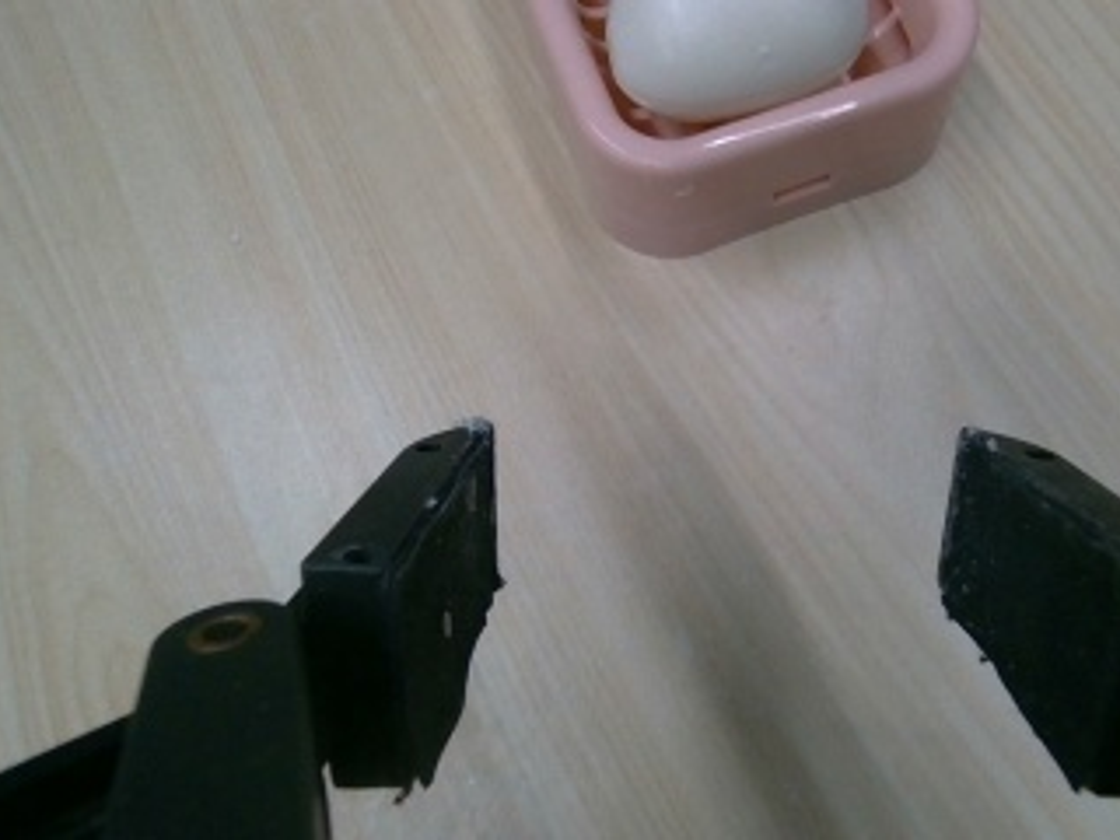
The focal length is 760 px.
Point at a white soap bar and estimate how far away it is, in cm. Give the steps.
Position in the image: (715, 61)
Edges: (610, 61), (852, 61)
Apparent span = 852 − 610 = 242 px
Real span ≈ 4.6 cm
Distance from the camera = focal length × real span / apparent span = 760 × 4.6 / 242 = 14.4 cm
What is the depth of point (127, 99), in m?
0.192
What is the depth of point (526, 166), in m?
0.182
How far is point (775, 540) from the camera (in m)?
0.159
